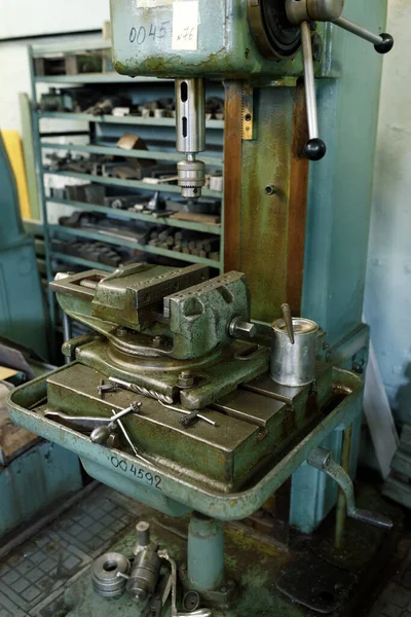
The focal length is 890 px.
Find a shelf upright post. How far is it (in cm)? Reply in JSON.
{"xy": [41, 203], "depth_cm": 386.6}
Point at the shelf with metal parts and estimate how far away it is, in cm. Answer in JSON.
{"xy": [105, 144], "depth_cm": 398.1}
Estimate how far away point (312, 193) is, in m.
2.36
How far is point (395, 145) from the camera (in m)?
2.74
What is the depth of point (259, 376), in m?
2.12
